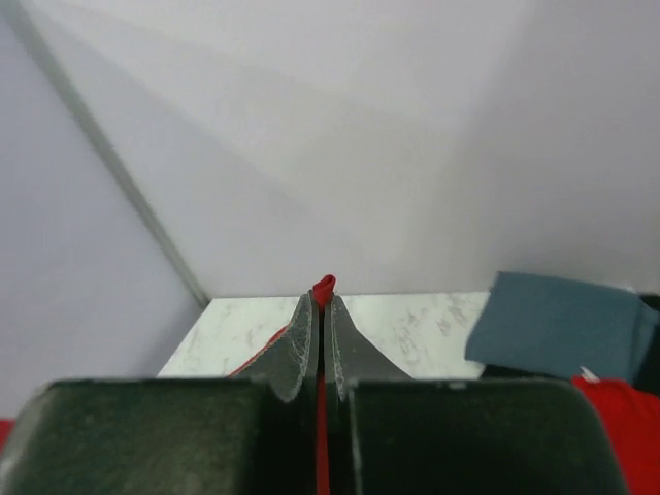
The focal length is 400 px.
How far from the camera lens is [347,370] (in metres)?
0.080

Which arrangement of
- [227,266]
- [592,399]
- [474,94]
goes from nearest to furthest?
[592,399] < [474,94] < [227,266]

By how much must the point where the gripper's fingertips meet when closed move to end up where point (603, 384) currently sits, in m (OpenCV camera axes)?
(0.396, 0.173, 0.421)

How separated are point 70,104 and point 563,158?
1.074 meters

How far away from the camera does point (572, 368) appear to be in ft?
2.061

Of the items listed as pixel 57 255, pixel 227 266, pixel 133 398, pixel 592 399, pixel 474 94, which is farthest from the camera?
pixel 227 266

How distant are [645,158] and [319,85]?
57.4 centimetres

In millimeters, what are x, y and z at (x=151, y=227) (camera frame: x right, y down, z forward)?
(-502, -60, 1139)

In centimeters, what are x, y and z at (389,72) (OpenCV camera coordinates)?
(10.8, -31.0, 70.6)

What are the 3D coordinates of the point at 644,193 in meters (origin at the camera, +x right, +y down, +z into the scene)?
(0.552, -0.096, 0.696)

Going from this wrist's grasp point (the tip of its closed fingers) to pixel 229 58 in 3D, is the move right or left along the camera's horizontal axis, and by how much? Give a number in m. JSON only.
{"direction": "left", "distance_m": 0.190}

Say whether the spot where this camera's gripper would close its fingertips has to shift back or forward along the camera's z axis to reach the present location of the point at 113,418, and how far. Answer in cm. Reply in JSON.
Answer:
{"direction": "back", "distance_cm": 11.7}

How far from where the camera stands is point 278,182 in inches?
36.60

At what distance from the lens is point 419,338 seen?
0.888 m

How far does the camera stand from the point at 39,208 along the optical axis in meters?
0.886

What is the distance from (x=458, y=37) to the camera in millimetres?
639

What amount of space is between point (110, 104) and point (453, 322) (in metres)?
0.941

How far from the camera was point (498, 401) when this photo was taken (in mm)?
32

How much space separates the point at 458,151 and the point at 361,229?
0.286 metres

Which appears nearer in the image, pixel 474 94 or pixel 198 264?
pixel 474 94

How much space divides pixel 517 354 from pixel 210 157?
0.767 meters

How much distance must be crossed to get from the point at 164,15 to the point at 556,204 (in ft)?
2.736

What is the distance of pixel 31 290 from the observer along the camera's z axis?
863mm

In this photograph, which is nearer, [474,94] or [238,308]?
[474,94]

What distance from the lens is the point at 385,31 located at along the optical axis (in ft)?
2.188

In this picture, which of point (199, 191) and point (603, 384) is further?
point (199, 191)

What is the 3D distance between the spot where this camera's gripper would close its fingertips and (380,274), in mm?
870
